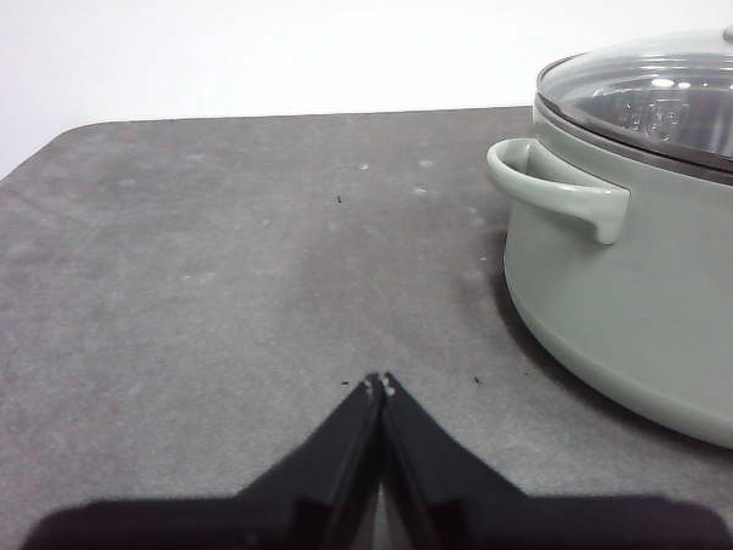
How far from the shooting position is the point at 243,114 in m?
0.764

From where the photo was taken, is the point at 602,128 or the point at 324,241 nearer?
the point at 602,128

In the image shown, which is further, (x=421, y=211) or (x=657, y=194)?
(x=421, y=211)

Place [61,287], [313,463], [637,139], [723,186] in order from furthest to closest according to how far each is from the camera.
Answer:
[61,287], [637,139], [723,186], [313,463]

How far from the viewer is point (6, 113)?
28.45 inches

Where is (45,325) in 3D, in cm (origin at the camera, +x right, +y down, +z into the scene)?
(-20.5, 3.3, 35.8)

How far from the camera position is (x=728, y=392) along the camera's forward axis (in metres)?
0.218

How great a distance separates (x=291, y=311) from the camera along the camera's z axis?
36.4cm

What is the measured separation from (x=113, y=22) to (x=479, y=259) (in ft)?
1.858

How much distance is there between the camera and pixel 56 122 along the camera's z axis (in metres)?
0.737

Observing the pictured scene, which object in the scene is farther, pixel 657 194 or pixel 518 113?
pixel 518 113

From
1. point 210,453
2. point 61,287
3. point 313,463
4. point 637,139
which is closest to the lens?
point 313,463

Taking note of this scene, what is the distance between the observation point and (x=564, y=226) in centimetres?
24.8

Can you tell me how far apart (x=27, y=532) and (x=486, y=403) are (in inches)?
8.52

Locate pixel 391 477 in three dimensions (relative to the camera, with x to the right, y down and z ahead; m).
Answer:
(0.005, 0.038, 0.104)

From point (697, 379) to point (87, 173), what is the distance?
1.924 feet

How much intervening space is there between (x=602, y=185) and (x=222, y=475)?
210mm

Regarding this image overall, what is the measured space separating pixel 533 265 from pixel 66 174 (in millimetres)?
517

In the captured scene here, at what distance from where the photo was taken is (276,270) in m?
0.409

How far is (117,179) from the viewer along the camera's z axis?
577mm

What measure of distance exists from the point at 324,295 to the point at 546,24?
56.1 centimetres

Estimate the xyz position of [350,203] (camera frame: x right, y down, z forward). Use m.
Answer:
(-0.015, -0.066, 0.509)

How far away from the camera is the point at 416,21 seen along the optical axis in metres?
0.718
